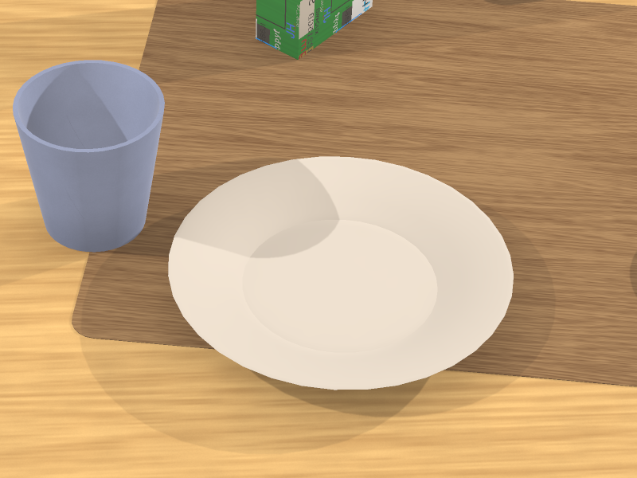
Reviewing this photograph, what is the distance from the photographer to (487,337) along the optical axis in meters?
1.102

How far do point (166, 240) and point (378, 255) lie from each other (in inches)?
5.18

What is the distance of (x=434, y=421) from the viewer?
1.078 metres

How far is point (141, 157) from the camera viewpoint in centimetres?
112.9

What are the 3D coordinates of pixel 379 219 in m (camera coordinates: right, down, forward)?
(0.038, -0.012, 1.197)

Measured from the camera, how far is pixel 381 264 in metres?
1.168

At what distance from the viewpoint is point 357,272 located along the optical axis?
3.812ft

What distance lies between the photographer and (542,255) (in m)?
1.185

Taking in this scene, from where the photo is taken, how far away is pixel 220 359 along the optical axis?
1.108 meters

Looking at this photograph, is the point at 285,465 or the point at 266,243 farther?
the point at 266,243

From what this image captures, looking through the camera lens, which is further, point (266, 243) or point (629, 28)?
point (629, 28)

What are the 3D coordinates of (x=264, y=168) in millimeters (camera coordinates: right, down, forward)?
(-34, -45, 1209)

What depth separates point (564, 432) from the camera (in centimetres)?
107.4

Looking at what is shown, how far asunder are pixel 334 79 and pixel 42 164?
0.266m

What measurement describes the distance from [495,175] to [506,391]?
194mm

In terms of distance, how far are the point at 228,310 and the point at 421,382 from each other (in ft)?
0.401

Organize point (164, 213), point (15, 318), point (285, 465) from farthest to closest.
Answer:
1. point (164, 213)
2. point (15, 318)
3. point (285, 465)
